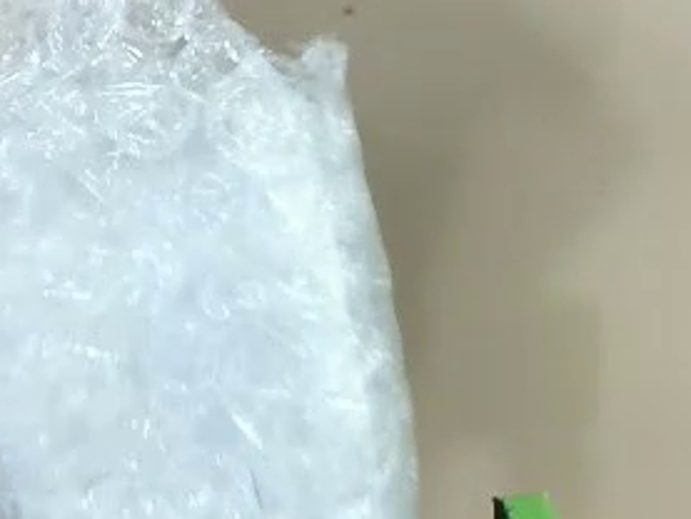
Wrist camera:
The range from the camera to the surface at [115, 168] is 0.10 metres.
The distance between the lens and the surface at [570, 240] is 0.19 metres.
The z-distance from the camera to the surface at [367, 390] is 0.11 metres.
Going straight from the surface at [367, 390] to the surface at [652, 258] covers 0.10 metres.
From the look of it, the surface at [599, 285] is 0.19 metres from the camera.
